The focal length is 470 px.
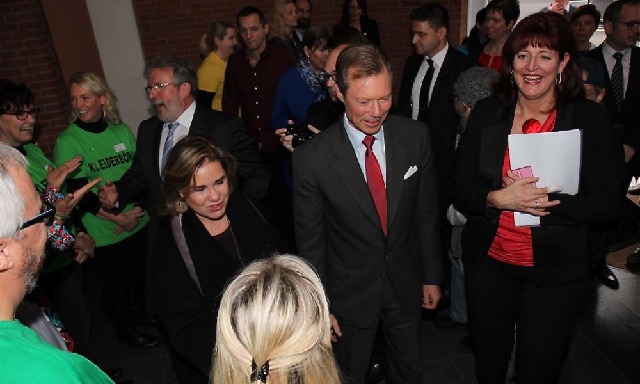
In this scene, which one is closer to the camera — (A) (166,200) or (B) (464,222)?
(A) (166,200)

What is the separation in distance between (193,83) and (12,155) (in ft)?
6.40

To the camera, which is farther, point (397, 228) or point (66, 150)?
point (66, 150)

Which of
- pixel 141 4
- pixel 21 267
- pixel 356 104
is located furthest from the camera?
pixel 141 4

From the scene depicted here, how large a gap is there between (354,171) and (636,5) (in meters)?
3.28

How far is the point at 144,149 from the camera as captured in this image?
3.05m

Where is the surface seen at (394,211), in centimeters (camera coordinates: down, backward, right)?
(9, -214, 34)

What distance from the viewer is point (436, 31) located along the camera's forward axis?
149 inches

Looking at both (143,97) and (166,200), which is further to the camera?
(143,97)

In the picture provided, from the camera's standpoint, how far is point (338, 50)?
115 inches

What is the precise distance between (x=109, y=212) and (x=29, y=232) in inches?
83.2

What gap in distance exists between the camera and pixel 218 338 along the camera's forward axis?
128 centimetres

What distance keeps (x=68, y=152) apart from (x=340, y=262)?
6.97ft

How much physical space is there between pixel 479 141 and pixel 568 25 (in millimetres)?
598

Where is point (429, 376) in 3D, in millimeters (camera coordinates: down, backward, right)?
(1189, -3021, 705)

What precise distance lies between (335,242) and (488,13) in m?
3.27

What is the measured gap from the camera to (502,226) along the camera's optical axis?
7.07 feet

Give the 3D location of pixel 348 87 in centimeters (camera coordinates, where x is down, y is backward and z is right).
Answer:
(-46, -206, 13)

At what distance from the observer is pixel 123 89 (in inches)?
254

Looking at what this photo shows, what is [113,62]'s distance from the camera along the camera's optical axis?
20.9 feet

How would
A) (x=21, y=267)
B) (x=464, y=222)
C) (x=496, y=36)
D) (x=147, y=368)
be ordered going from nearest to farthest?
(x=21, y=267) < (x=464, y=222) < (x=147, y=368) < (x=496, y=36)

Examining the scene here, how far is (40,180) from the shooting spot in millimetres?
2836

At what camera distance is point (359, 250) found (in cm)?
221
